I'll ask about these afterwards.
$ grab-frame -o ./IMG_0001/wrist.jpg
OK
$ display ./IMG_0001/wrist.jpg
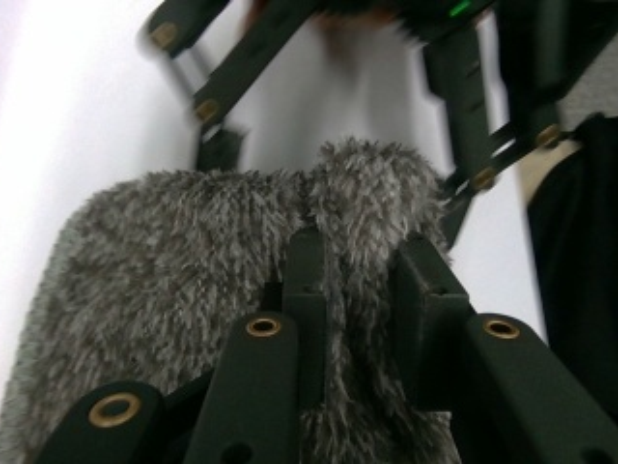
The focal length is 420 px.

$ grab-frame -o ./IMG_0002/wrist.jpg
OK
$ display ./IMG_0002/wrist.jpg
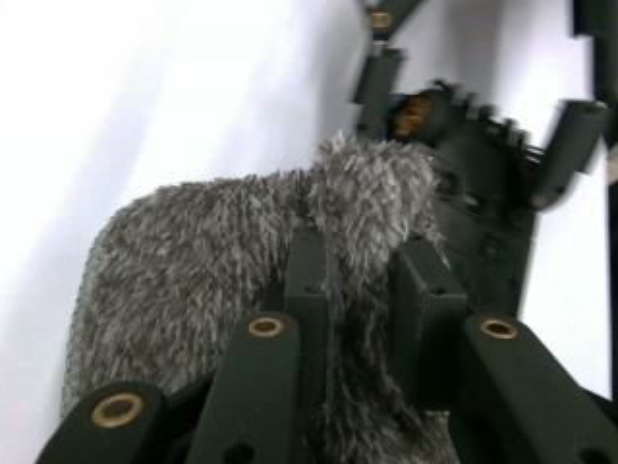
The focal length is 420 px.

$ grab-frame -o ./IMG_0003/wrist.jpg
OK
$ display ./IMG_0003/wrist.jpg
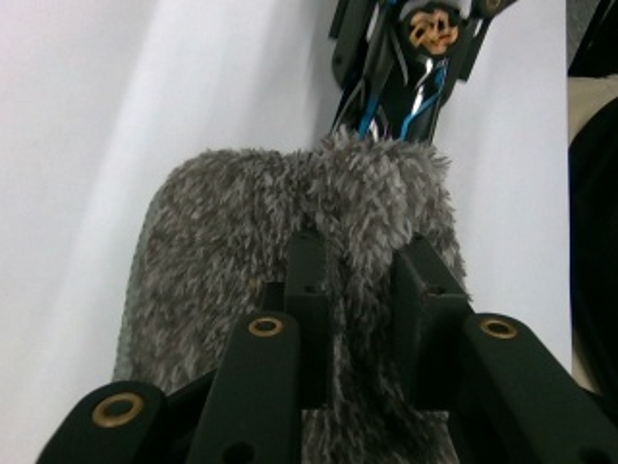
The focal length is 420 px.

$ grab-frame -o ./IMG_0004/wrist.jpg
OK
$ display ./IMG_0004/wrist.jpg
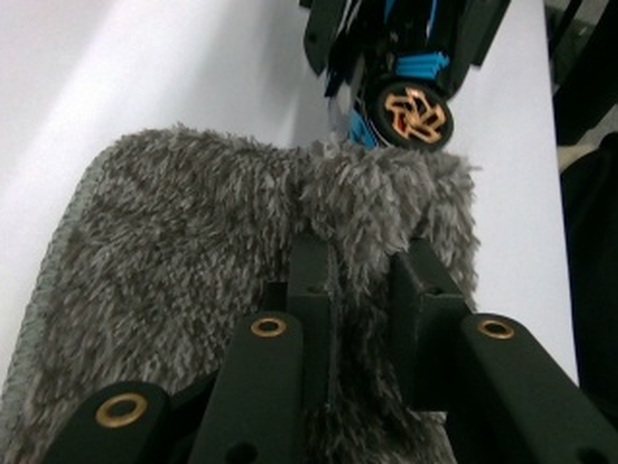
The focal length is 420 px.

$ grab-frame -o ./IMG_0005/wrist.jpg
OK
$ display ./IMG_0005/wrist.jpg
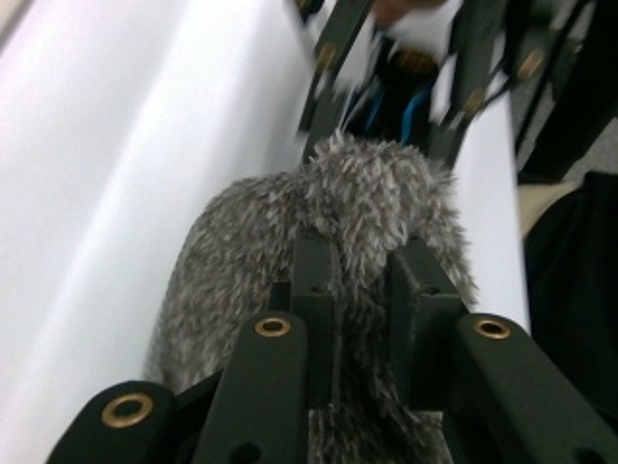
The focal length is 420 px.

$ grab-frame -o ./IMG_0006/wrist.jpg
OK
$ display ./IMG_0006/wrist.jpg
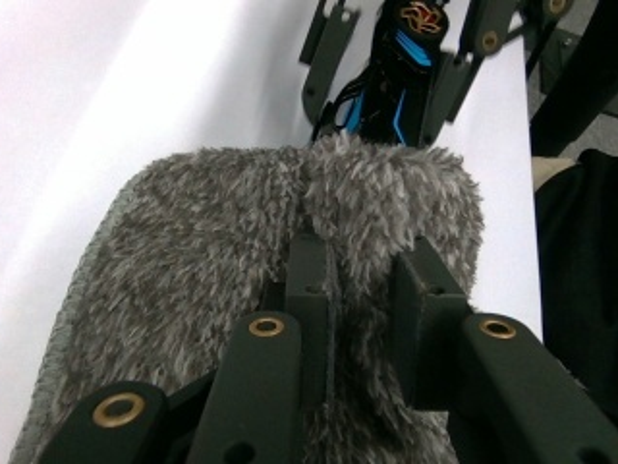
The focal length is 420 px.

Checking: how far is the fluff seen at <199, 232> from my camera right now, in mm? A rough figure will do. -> ~98 mm.
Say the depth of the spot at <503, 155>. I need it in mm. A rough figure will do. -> ~221 mm.
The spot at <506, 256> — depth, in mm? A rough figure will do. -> ~198 mm.
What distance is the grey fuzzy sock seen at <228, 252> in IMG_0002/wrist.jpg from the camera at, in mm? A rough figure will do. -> ~99 mm.
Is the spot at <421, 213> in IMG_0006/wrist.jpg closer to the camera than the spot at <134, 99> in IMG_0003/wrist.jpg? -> Yes.
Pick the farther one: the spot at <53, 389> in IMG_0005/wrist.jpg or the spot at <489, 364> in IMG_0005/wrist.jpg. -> The spot at <53, 389> in IMG_0005/wrist.jpg.
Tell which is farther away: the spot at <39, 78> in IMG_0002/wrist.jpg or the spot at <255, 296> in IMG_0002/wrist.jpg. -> The spot at <39, 78> in IMG_0002/wrist.jpg.
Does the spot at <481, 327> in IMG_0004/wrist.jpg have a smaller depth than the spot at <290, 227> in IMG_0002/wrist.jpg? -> Yes.
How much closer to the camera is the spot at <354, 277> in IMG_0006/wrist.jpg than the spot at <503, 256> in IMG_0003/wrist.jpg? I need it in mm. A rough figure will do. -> 100 mm.
